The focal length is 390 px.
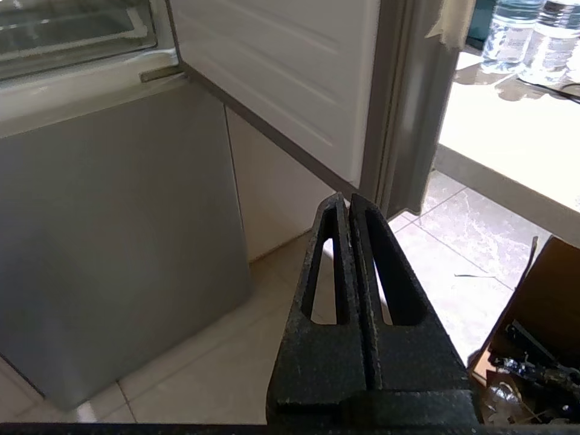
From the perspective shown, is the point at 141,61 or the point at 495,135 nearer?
the point at 495,135

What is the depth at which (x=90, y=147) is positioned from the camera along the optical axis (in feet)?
2.410

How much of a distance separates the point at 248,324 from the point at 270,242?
275 mm

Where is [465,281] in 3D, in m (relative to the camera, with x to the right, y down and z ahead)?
(0.635, 0.232, 1.369)

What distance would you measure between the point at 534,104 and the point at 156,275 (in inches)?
34.70

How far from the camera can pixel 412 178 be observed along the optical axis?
409mm

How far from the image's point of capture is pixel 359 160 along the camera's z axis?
1.368ft

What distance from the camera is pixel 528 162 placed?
0.454m

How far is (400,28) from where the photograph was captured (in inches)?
11.98

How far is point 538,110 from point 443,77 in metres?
0.315

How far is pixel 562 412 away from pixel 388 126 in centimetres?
101.0

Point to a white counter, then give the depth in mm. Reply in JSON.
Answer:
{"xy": [530, 139], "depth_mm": 493}

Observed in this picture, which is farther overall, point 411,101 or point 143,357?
point 143,357

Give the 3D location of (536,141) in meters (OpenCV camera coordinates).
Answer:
(0.323, -0.100, 0.490)

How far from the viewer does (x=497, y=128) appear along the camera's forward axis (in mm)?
516

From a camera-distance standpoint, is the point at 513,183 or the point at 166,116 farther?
the point at 166,116

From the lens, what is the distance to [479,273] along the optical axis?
4.565 ft

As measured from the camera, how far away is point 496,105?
0.564 m
